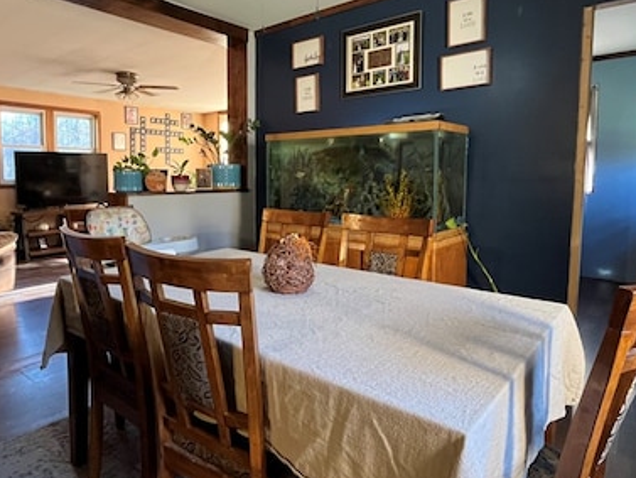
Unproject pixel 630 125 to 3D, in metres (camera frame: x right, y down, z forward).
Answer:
(3.05, -1.16, 4.85)

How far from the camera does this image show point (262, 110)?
154 inches

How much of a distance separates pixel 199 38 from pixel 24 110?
3.89 m

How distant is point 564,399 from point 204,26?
337cm

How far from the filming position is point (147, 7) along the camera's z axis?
2.91 metres

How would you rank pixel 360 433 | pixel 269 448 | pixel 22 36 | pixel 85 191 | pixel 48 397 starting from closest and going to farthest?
pixel 360 433 < pixel 269 448 < pixel 48 397 < pixel 22 36 < pixel 85 191

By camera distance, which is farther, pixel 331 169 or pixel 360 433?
pixel 331 169

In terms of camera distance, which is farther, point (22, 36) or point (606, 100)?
point (606, 100)

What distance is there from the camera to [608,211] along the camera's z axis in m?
5.04

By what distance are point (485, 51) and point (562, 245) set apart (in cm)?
128

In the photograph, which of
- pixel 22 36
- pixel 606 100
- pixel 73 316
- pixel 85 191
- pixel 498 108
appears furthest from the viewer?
pixel 85 191

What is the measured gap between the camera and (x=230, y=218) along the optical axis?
148 inches

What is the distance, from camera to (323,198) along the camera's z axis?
3.33m

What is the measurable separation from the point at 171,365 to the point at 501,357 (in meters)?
0.80

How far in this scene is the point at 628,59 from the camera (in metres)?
4.77

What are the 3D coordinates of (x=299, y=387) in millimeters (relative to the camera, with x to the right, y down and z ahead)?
(-52, 324, 1005)

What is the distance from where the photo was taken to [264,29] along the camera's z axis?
3.77m

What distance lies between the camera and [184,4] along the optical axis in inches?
123

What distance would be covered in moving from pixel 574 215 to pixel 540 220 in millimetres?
177

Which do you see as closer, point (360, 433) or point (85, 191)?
point (360, 433)

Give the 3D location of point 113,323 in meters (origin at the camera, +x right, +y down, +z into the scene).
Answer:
(-0.64, 0.26, 1.31)

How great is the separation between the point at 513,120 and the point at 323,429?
8.32 ft

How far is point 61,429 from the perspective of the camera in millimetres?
1948
